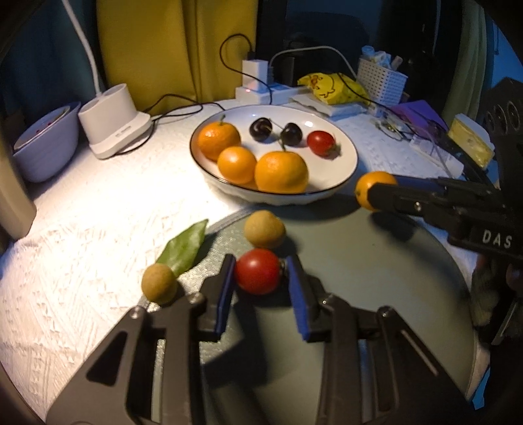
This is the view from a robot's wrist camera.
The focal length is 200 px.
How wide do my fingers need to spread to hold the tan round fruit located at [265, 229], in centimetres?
around 2.7 cm
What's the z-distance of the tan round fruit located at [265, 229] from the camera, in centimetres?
around 12.5 cm
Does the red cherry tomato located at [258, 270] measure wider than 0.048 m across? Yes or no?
no
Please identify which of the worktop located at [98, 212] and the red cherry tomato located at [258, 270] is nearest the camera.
the red cherry tomato
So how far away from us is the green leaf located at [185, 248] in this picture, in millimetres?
around 132 mm
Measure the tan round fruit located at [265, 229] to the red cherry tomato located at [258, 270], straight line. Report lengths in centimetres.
around 2.9 cm
